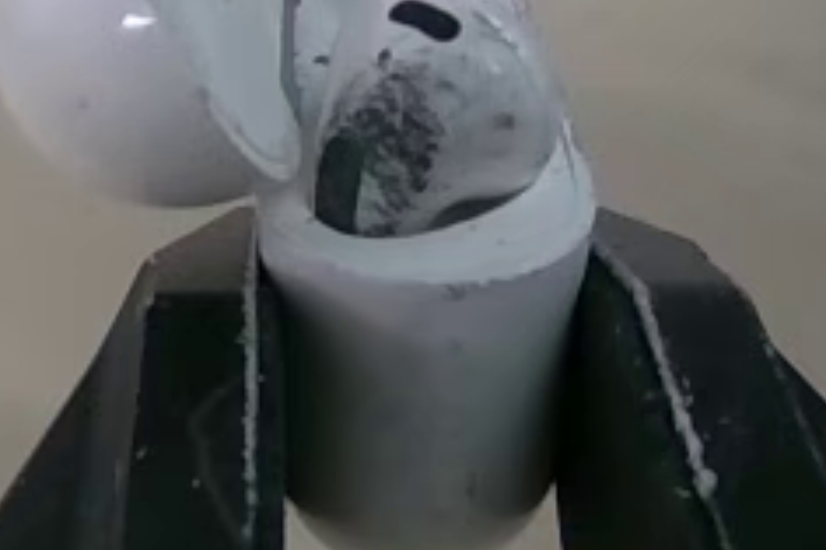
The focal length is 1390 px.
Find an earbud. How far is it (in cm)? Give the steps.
Position in the image: (442, 113)
Opposite edges: (320, 106), (561, 106)
Size in the image = 561 − 320 = 241 px
Actual size ≈ 1.5 cm
Distance from the camera = focal length × actual size / size in the image = 1390 × 1.5 / 241 = 8.7 cm
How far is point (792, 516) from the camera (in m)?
0.065
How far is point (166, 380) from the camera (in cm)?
7.0
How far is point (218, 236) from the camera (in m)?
0.084
